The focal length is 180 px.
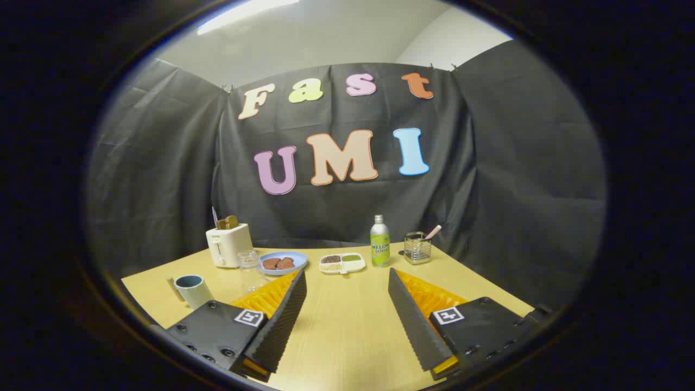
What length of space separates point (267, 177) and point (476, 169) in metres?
1.198

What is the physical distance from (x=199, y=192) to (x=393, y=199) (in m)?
1.189

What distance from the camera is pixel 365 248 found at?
74.6cm

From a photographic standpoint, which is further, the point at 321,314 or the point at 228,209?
the point at 228,209

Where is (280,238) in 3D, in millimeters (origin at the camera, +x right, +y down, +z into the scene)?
(-413, 243, 952)

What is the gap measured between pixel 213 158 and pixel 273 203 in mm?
661

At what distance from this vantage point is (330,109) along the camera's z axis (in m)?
0.911

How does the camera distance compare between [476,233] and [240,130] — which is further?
[240,130]

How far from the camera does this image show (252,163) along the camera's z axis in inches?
38.19

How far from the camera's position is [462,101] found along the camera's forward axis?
0.767 meters

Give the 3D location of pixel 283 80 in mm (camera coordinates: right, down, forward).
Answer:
(-510, -1046, 945)

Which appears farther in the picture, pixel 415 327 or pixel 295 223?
pixel 295 223

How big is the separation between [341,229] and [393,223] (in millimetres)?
270

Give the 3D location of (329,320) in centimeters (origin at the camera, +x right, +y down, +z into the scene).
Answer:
(-4.6, 27.3, 27.8)

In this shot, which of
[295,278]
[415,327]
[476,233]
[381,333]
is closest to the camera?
[415,327]

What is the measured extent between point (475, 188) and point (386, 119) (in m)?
0.667

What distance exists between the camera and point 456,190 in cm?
83.3

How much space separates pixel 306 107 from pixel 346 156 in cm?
47.4

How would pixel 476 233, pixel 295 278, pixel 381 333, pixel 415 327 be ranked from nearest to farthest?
1. pixel 415 327
2. pixel 295 278
3. pixel 381 333
4. pixel 476 233

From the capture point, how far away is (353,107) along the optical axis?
0.903 metres

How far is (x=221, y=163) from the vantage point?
0.964 m

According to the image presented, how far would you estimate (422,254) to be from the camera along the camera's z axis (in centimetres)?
52.9

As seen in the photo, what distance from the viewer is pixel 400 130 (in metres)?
0.885
